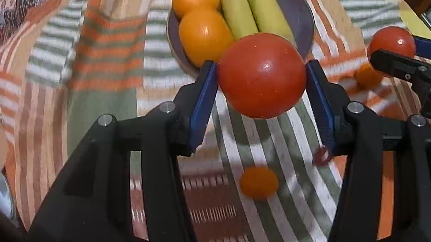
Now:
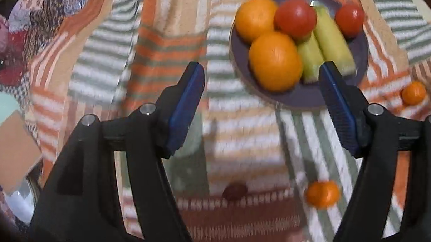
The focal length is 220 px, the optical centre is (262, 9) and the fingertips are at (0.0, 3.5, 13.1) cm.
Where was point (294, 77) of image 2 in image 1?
[219, 51]
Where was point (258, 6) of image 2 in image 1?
out of view
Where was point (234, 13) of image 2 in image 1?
out of view
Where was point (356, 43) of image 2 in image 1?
[301, 20]
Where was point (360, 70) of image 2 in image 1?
[301, 47]
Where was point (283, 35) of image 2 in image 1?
[211, 9]
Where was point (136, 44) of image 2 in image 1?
[82, 26]
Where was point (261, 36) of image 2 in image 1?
[190, 12]
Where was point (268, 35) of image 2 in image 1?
[195, 9]
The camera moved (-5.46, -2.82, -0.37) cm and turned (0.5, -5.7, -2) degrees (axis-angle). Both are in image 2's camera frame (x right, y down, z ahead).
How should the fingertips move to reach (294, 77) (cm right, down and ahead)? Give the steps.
In image 1: (219, 51)
Lens distortion: small
Corrected for the turn = (219, 51) rotated by (-0.5, 5.7, 2) degrees = (240, 51)
Parallax in x = 240 − 294 = -54 px
Pixels from centre = 240 − 262 = -22 px
Depth = (focal length × move right − pixels from centre × move ahead) / parallax = (220 × (-5.46) − (-22) × (-0.37)) / (-54) = (-1201.2 − 8.14) / (-54) = -1209.34 / (-54) = 22.4 cm
Right of the camera ≈ 3.3 cm
Down from the camera ≈ 7.3 cm
From the fingertips = (right, down, depth) − fingertips = (3.3, 7.3, 22.4) − (0.0, 3.5, 13.1) = (3.3, 3.8, 9.3) cm
Between the fingers? no
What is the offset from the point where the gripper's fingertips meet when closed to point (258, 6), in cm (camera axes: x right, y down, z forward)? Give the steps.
In image 1: out of view, so can't triangulate
Estimated depth ≈ 27.8 cm
Right of the camera = (x − centre x) × depth / focal length = (258 − 262) × 27.8 / 220 = -0.5 cm
Down from the camera = (y − centre y) × depth / focal length = (6 − 9) × 27.8 / 220 = -0.4 cm
From the fingertips = (right, down, depth) − fingertips = (-0.5, -0.4, 27.8) − (0.0, 3.5, 13.1) = (-0.5, -3.9, 14.7) cm
Between the fingers? no
